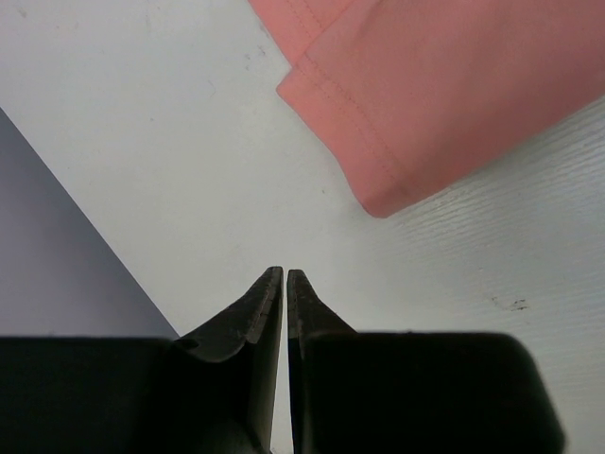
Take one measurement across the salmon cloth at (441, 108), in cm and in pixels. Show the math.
Physical size ≈ 12.6 cm
Endpoints: (293, 108), (579, 108)
Size in pixels = 579 - 293 = 286 px
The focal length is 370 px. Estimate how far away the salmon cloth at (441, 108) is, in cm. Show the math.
Distance from the camera = focal length × physical size / size in pixels = 370 × 12.6 / 286 = 16.3 cm
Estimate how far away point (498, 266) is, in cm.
18.8
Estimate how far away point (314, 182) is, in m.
0.213
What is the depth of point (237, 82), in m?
0.205
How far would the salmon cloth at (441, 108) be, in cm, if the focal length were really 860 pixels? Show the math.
Distance from the camera = focal length × physical size / size in pixels = 860 × 12.6 / 286 = 37.9 cm
